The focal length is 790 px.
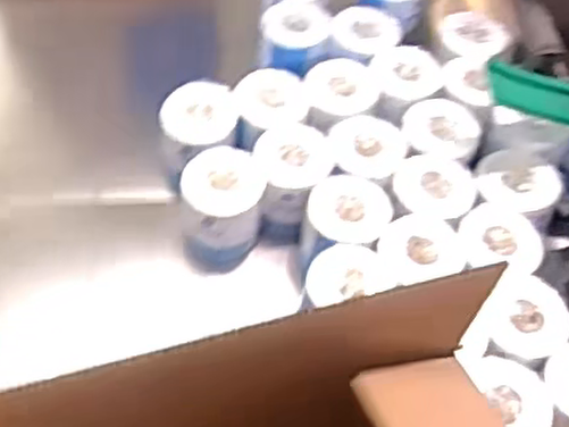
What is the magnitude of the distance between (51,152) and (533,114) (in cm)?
92.5

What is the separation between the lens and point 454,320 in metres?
0.46

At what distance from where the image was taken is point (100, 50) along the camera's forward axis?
146.9 cm

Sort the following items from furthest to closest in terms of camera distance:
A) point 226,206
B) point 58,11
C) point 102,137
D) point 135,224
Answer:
point 102,137 → point 58,11 → point 135,224 → point 226,206

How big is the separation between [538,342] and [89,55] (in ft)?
3.16

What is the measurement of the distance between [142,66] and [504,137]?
0.72 meters

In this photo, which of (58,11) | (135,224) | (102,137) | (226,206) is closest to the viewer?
(226,206)

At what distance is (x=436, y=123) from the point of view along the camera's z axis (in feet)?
3.52

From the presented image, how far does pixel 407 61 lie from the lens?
1.15 meters

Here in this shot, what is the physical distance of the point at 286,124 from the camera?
1048mm

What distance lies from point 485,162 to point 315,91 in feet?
0.82

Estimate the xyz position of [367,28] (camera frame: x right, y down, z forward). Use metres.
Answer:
(0.117, -0.264, 1.146)

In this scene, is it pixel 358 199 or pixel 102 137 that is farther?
pixel 102 137

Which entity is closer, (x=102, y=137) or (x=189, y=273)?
(x=189, y=273)

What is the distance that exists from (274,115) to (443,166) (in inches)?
8.98

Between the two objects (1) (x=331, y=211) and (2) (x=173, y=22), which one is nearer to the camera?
(1) (x=331, y=211)

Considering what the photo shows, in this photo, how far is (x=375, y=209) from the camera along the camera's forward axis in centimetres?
98.5

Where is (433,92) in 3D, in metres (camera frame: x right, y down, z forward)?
(0.203, -0.166, 1.108)

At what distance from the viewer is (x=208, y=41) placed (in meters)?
1.50

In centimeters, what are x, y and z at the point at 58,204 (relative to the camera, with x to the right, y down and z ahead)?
(-30.1, -1.1, 103.7)

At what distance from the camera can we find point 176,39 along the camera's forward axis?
1.49m

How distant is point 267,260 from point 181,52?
0.58m

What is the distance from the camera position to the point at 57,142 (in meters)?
1.54
